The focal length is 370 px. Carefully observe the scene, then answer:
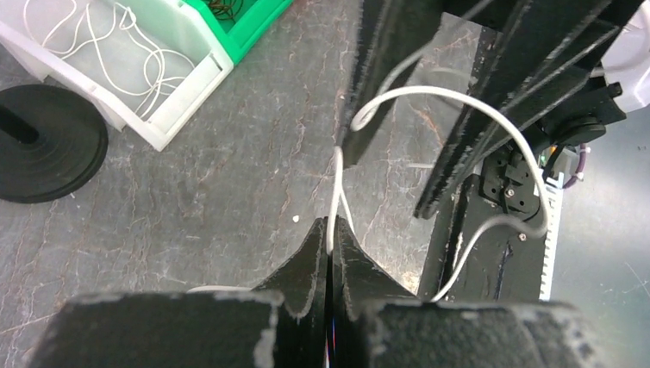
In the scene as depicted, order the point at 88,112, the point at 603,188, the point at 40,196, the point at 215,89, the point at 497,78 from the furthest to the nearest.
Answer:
1. the point at 603,188
2. the point at 215,89
3. the point at 88,112
4. the point at 40,196
5. the point at 497,78

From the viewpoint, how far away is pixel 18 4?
1.086ft

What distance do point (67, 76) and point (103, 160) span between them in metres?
0.091

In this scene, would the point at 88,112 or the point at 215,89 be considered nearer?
the point at 88,112

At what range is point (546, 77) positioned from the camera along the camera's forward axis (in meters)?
0.095

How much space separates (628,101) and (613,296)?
256 mm

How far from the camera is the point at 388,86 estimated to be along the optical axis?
0.125 m

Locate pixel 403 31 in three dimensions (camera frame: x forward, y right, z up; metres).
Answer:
(0.114, 0.025, 0.047)

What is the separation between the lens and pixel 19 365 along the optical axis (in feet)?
1.012

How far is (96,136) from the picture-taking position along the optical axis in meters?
0.356

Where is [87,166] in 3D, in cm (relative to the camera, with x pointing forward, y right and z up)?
(34.8, -22.0, 1.6)

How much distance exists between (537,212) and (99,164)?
0.486m

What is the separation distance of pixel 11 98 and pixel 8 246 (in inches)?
5.33

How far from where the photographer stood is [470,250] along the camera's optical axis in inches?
16.65

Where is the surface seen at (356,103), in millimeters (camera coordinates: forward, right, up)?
(116, 10, 25)

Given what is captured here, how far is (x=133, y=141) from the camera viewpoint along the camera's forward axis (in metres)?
0.377

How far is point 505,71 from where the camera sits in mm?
92

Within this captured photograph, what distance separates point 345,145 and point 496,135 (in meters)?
0.047

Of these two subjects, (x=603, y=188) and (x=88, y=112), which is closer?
(x=88, y=112)

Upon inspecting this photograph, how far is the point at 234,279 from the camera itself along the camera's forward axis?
0.362 m

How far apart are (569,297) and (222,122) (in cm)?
45.0

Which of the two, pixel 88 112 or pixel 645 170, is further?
pixel 645 170

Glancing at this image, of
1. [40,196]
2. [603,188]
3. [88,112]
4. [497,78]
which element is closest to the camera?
[497,78]
